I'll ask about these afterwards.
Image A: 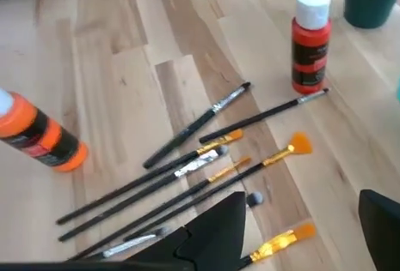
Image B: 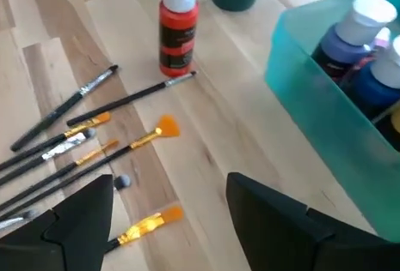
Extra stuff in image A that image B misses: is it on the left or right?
Left

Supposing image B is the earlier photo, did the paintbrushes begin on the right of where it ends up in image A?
No

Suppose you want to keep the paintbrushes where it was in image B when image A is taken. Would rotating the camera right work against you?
No

